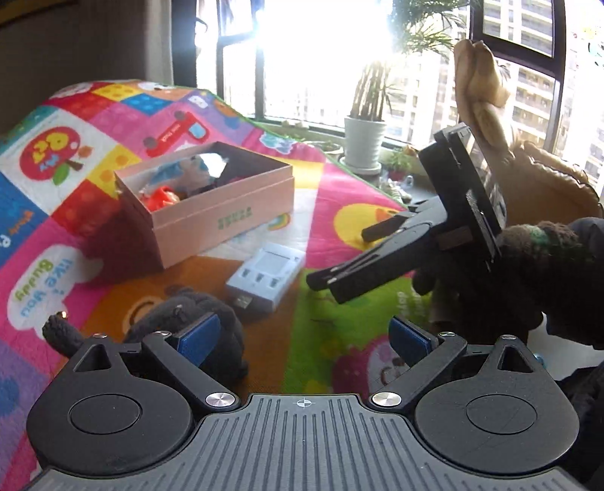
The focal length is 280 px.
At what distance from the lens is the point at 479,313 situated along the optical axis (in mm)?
195

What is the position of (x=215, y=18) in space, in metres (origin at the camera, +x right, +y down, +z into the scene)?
(-0.979, -2.596, 2.272)

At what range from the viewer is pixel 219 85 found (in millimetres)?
2891

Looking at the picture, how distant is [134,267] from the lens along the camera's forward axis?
28.4cm

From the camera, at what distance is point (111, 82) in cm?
50.6

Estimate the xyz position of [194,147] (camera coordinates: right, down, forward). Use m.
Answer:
(-0.188, -0.177, 0.443)

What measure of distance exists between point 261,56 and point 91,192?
276.5 centimetres

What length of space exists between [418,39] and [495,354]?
2009 mm

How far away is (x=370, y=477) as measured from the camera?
0.122ft

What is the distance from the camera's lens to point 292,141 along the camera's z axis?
0.678 m

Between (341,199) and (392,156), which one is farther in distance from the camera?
(392,156)

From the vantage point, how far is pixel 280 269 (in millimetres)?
266

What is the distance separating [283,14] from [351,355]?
9.923ft

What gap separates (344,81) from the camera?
222.0 centimetres

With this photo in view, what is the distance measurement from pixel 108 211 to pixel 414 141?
2.221 m

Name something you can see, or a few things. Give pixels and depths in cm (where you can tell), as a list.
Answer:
- pink cardboard box (211, 208): 29.4 cm
- black plush cat (228, 335)

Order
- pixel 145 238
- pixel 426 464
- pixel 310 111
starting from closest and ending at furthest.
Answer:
1. pixel 426 464
2. pixel 145 238
3. pixel 310 111

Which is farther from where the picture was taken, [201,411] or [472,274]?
[472,274]
